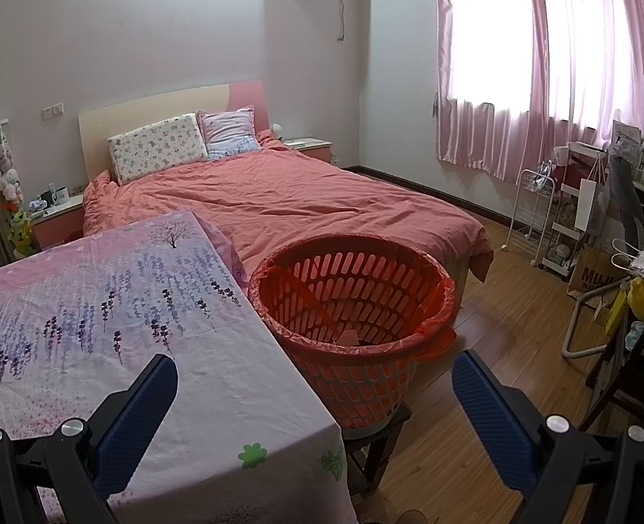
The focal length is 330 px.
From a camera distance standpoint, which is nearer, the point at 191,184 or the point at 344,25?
the point at 191,184

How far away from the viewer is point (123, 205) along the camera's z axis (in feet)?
4.70

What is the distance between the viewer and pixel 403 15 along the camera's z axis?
223.3 cm

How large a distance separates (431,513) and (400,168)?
2.80m

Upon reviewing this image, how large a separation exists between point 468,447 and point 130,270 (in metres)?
0.98

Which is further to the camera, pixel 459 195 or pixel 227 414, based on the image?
pixel 459 195

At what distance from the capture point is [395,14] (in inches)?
90.12

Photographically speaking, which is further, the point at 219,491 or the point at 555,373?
the point at 555,373

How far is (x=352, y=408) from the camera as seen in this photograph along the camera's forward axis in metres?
0.38

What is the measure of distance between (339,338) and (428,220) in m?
0.75

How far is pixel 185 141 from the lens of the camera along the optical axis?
2.00 metres

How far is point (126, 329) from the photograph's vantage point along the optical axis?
1.071 ft

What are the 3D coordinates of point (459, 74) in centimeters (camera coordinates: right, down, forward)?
(104.4, -140.9, 206.0)

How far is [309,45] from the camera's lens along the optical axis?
245.5cm

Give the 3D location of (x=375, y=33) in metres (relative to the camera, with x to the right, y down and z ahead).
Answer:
(0.509, -2.123, 2.534)

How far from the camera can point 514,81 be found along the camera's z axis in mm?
1731

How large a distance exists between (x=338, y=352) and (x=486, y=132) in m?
2.36

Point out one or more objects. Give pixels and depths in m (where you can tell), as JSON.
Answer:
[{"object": "small dark stool", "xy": [380, 442]}, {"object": "bed", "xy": [295, 202], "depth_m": 1.371}, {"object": "red slotted basket", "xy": [354, 313], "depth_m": 0.583}]
